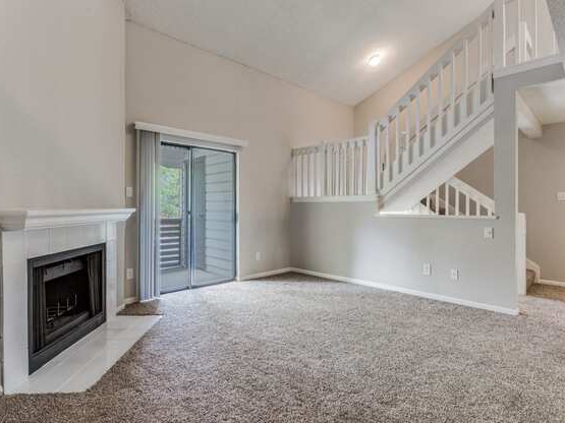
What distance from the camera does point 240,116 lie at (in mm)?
4956

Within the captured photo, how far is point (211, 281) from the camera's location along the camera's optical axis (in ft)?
15.6

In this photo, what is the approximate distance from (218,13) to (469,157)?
3373mm

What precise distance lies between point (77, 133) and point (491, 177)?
18.4ft

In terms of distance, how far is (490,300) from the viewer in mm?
3502

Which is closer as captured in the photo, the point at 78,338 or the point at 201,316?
the point at 78,338

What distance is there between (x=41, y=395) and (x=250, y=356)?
4.07 feet

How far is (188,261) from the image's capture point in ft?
14.7

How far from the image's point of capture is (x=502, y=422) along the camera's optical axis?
1683 mm

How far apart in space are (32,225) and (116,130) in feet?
5.39

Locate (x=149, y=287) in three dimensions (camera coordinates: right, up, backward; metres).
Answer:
(-1.50, -0.86, -3.90)

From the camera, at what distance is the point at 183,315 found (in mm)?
3380

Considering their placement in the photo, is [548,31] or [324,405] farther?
[548,31]

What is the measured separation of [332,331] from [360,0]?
13.1 feet

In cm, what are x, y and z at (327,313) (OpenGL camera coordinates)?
(45, -102, -342)

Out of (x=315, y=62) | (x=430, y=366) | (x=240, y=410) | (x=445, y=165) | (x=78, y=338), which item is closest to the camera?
(x=240, y=410)

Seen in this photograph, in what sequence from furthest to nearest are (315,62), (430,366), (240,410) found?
(315,62), (430,366), (240,410)

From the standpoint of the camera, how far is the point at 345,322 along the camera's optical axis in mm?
3149

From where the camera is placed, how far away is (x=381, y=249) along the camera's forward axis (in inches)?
175

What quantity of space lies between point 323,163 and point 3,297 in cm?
402

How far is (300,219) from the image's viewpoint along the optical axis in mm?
5461

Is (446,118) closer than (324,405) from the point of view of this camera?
No

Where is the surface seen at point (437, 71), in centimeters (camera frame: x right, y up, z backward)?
(178, 161, -392)
